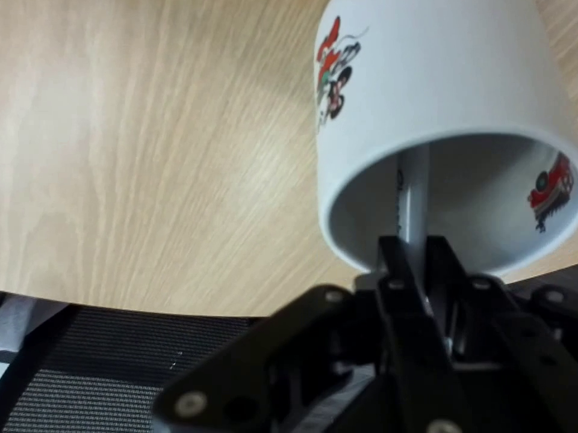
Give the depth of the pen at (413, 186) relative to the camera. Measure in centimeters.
about 15.9 centimetres

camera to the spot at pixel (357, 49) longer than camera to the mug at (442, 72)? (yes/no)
yes

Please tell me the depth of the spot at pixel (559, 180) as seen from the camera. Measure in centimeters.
about 14.5 centimetres

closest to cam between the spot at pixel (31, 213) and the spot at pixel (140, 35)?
the spot at pixel (140, 35)

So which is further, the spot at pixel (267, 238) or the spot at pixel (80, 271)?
the spot at pixel (80, 271)

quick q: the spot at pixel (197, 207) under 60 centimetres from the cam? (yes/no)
yes

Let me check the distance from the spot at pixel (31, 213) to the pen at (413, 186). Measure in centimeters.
about 27.8 centimetres

